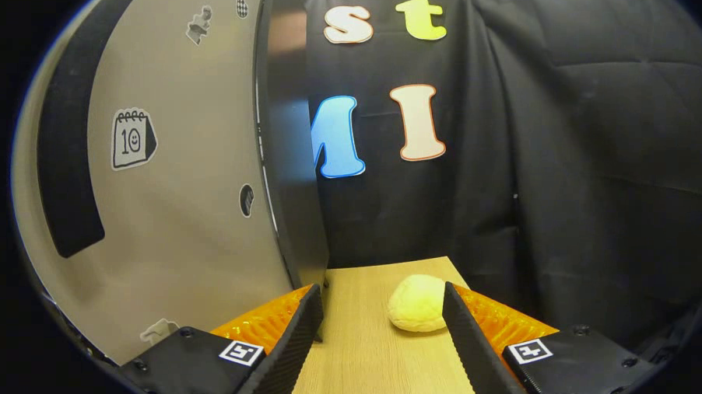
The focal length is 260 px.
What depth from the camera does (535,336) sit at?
2.61 inches

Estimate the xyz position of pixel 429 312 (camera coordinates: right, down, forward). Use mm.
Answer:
(147, 264, 430)

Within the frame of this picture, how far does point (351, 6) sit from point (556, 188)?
1043 millimetres

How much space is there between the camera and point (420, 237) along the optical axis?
86.1 cm

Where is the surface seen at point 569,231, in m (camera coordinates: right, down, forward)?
(0.645, 0.128, 0.530)

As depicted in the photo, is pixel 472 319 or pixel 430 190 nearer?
pixel 472 319

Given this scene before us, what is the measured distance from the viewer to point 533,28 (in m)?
0.473

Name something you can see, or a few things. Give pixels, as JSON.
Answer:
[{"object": "door", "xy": [193, 158]}]

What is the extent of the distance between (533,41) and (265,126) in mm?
866

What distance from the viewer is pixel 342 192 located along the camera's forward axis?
31.98 inches

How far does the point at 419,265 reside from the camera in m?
0.753

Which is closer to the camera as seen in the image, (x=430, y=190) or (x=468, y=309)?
(x=468, y=309)

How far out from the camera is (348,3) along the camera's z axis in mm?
699

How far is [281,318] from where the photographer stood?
0.108 meters

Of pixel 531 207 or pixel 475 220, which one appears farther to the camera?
pixel 475 220

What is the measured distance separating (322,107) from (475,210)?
0.663m

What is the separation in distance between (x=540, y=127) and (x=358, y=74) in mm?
630

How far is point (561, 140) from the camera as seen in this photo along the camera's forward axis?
0.525m
